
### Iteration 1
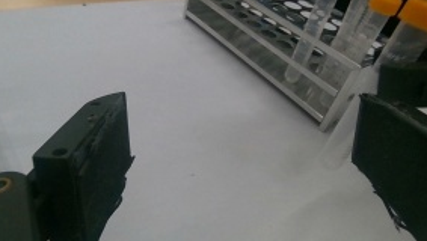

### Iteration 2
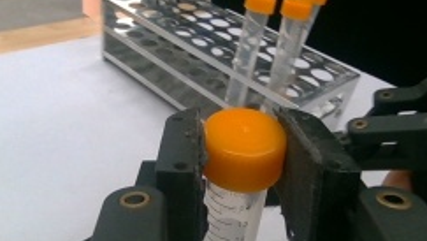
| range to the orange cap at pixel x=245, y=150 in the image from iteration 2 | 10 cm. |
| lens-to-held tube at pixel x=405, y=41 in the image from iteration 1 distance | 16 cm. |
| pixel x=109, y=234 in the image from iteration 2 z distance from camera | 6 cm. |
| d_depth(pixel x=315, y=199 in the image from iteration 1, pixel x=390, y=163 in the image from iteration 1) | 16 cm. |
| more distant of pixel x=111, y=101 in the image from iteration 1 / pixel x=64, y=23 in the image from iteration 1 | Pixel x=64, y=23 in the image from iteration 1. |
